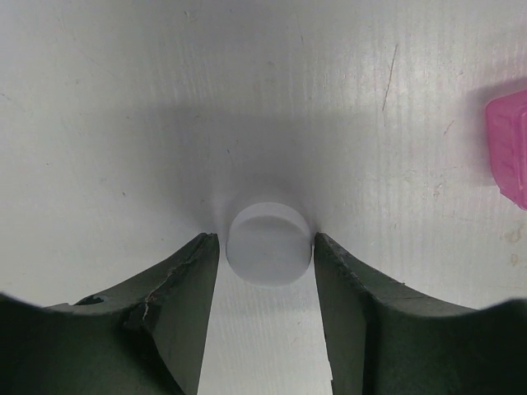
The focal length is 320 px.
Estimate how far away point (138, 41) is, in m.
0.125
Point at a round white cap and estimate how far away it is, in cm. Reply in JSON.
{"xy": [269, 245], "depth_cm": 14.0}
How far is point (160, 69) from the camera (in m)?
0.128
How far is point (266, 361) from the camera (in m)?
0.183
